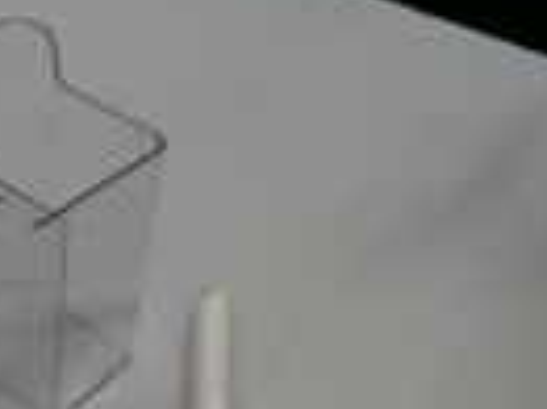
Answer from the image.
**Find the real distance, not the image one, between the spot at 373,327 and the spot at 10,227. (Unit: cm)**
17.2

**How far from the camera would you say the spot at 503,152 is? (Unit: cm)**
45.5

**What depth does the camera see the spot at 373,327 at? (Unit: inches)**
13.4

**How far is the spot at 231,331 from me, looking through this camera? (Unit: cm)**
31.6

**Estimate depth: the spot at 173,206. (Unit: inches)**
14.8

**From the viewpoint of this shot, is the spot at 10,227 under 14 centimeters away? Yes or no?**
No

